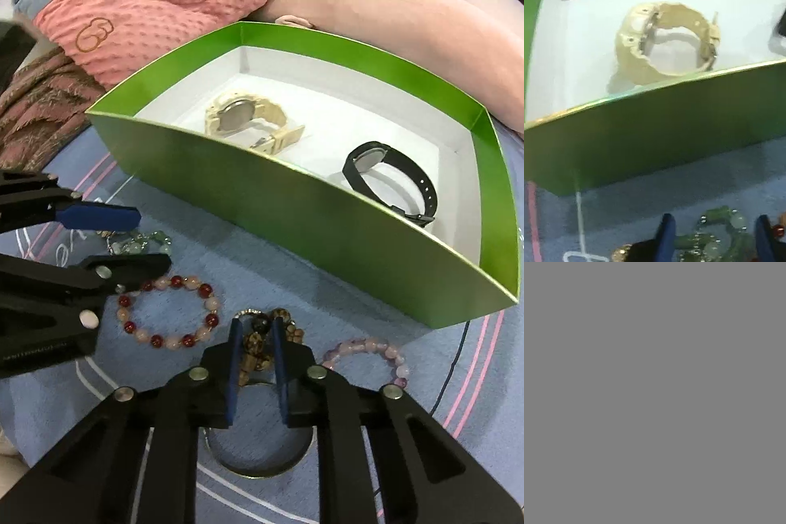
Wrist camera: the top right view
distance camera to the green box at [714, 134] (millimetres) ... 123
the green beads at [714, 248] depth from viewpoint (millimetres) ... 123
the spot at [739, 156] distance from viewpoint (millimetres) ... 145
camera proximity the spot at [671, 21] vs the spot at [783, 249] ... spot at [783, 249]
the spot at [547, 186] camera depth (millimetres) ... 130
